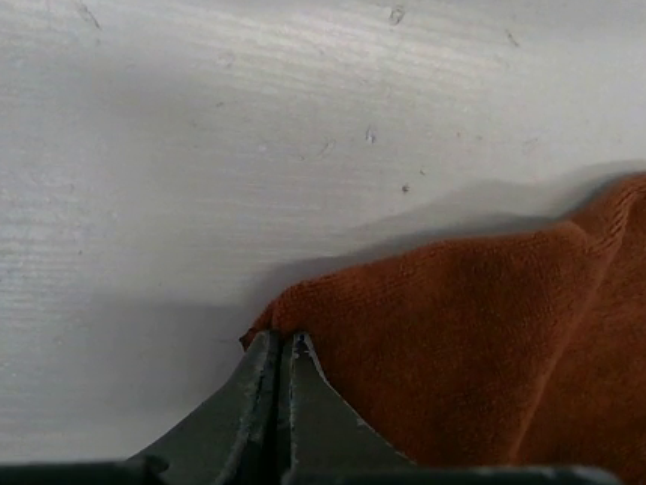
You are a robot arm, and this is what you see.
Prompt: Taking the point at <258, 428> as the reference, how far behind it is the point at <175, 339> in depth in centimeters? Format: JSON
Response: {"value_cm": 7.0}

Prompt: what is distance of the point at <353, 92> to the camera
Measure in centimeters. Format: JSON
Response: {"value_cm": 15.1}

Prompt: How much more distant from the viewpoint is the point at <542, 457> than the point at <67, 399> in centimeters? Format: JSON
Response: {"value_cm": 3.5}

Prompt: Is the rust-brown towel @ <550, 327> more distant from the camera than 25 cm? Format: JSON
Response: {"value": false}

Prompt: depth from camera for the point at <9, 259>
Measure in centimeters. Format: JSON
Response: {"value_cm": 14.0}

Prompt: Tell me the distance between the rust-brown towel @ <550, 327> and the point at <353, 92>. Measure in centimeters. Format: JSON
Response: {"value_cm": 8.5}

